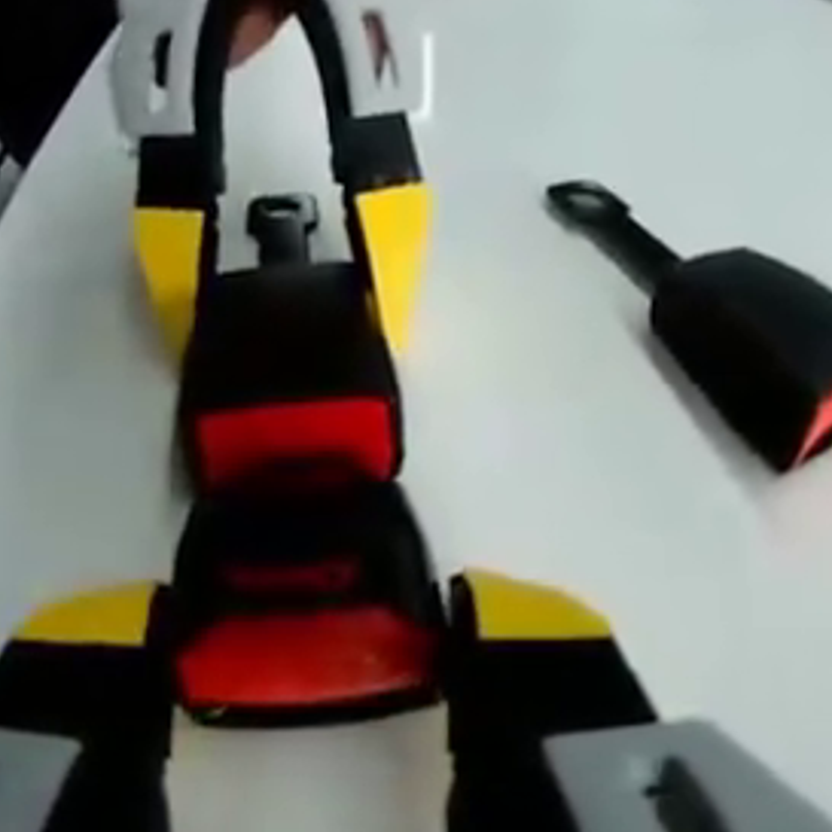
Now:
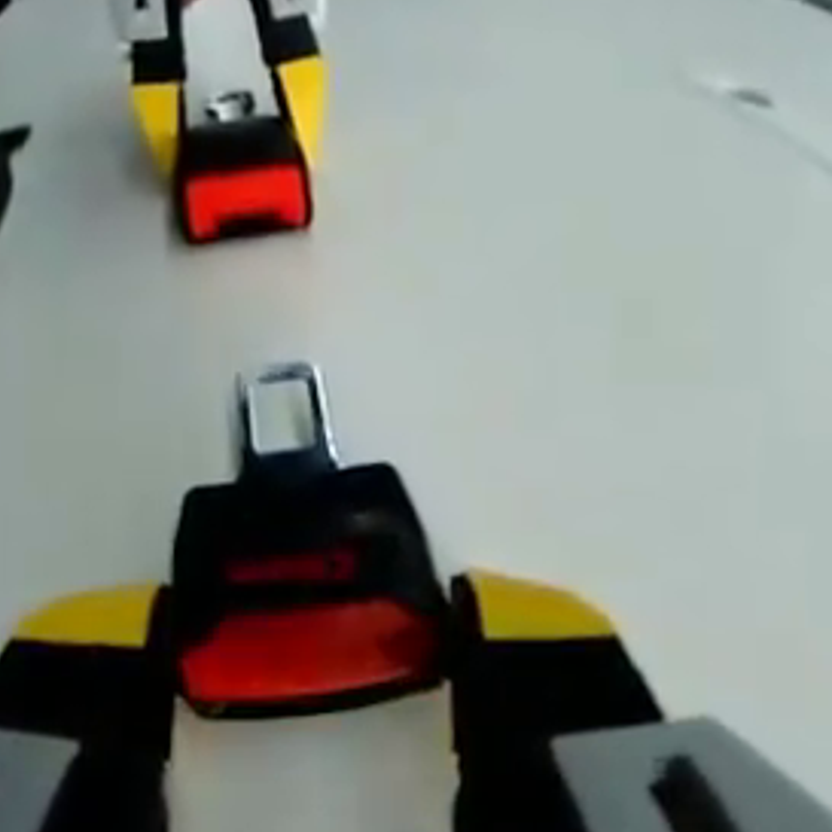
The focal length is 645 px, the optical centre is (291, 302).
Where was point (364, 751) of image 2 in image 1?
moved
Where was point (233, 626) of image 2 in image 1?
on the gripper
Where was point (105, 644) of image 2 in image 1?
on the gripper
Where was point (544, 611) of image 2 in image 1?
on the gripper
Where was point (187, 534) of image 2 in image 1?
on the gripper
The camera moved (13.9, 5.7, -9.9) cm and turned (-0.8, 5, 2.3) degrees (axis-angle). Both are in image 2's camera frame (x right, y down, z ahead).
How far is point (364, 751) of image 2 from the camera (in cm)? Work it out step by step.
In image 1: it moved, so can't triangulate
Depth by eye ≈ 10.1 cm
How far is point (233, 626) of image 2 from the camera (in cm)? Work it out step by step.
In image 1: it moves with the camera, so can't triangulate
Depth by eye ≈ 9.8 cm
